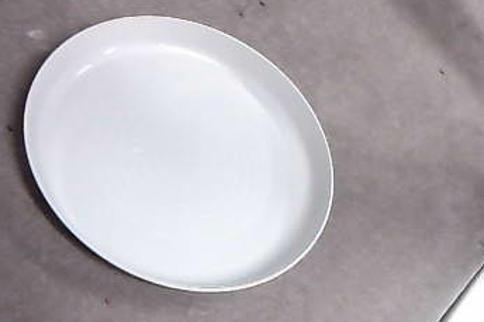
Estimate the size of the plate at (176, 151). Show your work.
Physical size ≈ 18.7 cm
Edges: (34, 82), (322, 226)
Size in pixels = √((322 - 34)² + (226 - 82)²) = 322 px
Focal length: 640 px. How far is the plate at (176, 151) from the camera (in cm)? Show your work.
Depth = focal length × physical size / size in pixels = 640 × 18.7 / 322 = 37.2 cm
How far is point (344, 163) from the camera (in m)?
0.46
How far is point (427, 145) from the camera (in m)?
0.50
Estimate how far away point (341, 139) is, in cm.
46.5
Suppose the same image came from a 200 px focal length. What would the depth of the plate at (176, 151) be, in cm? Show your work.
Depth = focal length × physical size / size in pixels = 200 × 18.7 / 322 = 11.6 cm
